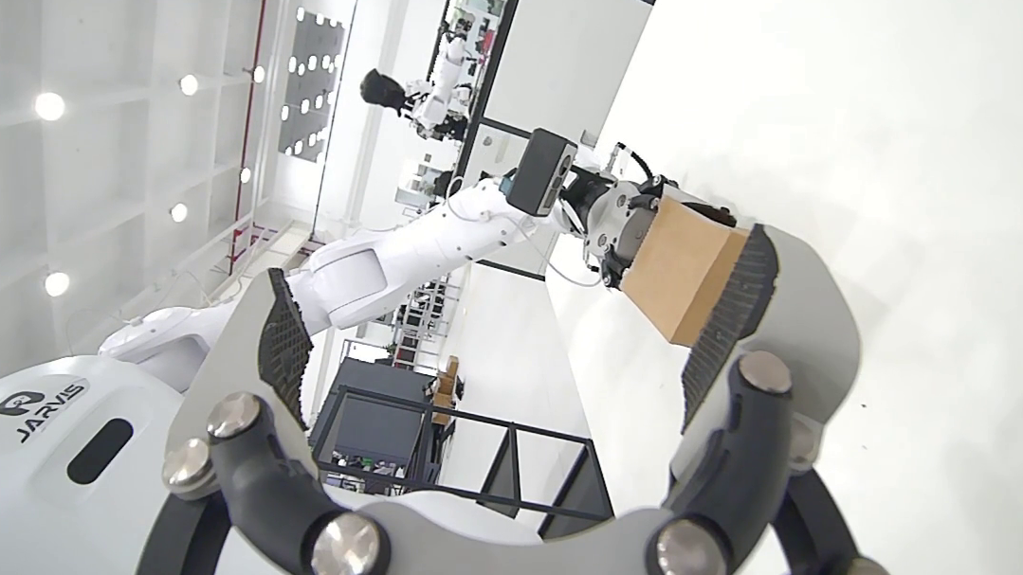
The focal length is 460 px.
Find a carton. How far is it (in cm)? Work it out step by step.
Pixel: (677, 276)
Edges: (652, 325), (705, 216)
Apparent size = sqrt((705 - 652)^2 + (325 - 216)^2) = 121 px
Real size: about 8.0 cm
Distance from the camera = focal length * real size / apparent size = 460 * 8.0 / 121 = 30.4 cm
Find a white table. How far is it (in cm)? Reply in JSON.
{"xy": [890, 44], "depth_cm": 27.6}
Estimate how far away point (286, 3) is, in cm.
575.1
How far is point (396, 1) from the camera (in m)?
5.823
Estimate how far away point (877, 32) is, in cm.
28.9
